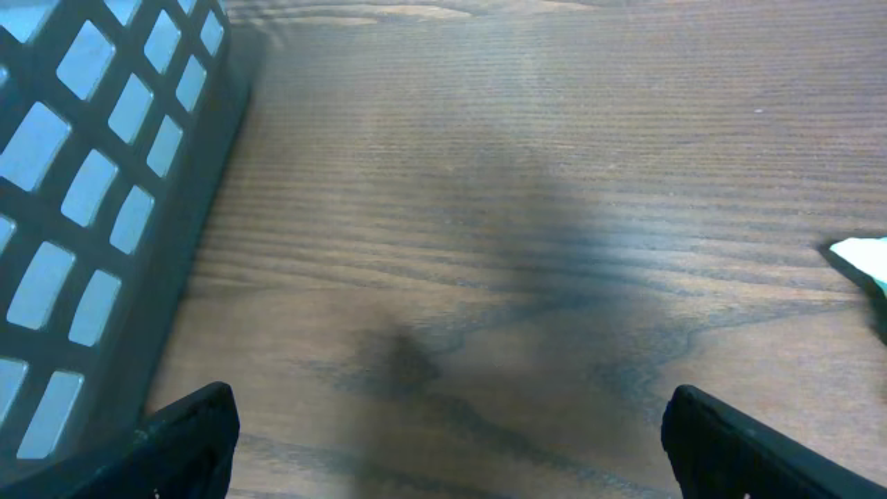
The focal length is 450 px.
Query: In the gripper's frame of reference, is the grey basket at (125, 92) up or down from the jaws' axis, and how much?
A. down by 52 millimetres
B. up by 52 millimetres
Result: B
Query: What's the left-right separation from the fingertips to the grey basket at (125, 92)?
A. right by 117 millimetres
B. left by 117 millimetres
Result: B
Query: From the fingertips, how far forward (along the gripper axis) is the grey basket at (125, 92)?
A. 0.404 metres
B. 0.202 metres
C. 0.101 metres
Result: C
